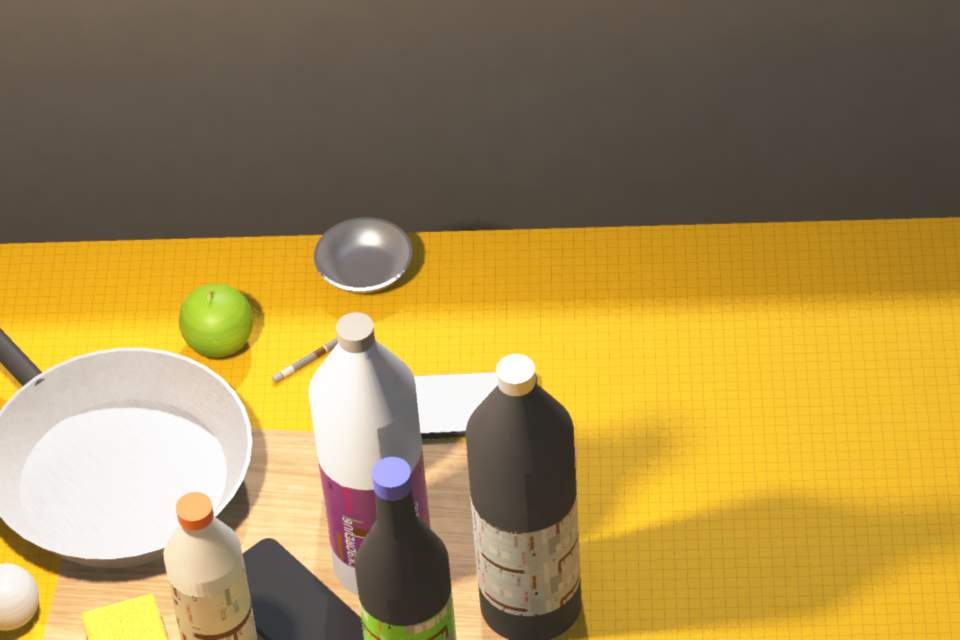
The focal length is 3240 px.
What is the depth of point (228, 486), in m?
2.879
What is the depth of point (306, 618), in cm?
278.9
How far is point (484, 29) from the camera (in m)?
3.188
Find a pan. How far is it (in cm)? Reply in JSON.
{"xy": [115, 450], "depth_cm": 292.8}
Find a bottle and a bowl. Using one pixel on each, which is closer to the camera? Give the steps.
Bottle: pixel (402, 566), depth ≈ 256.4 cm
Bowl: pixel (363, 255), depth ≈ 306.9 cm
Depths: 256.4 < 306.9
Answer: bottle
